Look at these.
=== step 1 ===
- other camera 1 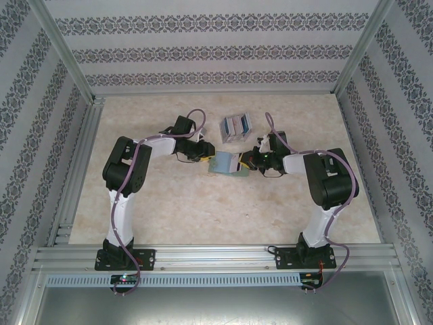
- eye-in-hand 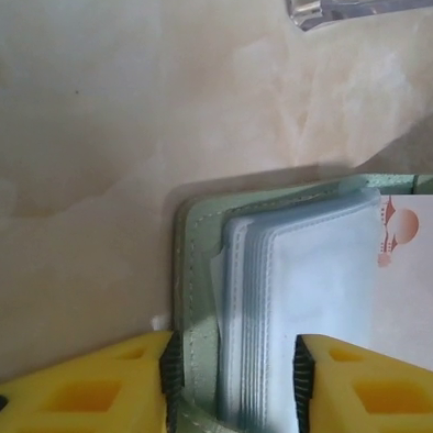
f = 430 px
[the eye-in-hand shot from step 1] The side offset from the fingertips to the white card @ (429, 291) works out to 7 cm right.
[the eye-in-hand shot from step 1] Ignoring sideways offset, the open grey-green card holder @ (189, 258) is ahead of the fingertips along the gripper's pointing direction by 1 cm.
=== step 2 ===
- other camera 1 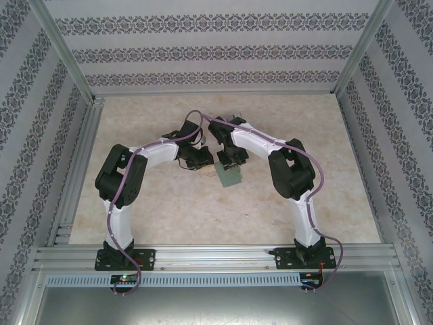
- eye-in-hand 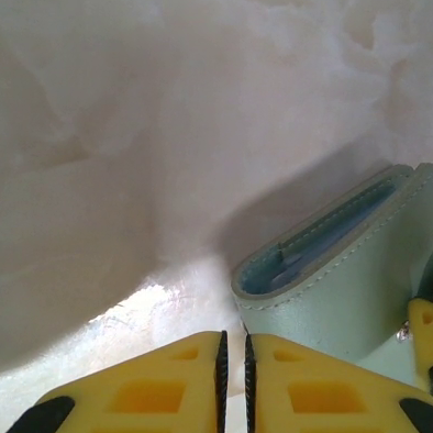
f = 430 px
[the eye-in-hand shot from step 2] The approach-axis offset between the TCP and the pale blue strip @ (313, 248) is 3 cm.
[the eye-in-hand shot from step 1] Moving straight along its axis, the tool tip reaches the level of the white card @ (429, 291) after 6 cm.
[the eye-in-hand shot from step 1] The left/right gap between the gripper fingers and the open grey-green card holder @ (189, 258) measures 1 cm left.
